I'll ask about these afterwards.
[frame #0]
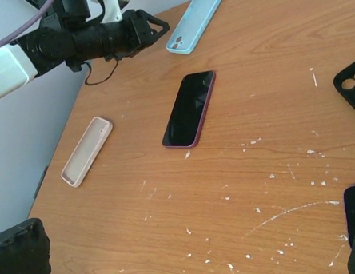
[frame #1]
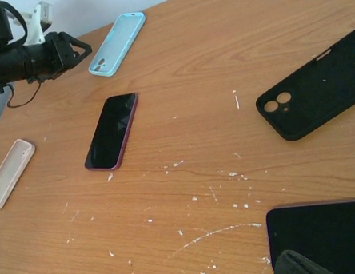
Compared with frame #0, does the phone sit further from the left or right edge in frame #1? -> Right.
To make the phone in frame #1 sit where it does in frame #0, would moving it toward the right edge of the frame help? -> Yes.
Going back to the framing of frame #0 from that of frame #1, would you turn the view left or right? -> Left.
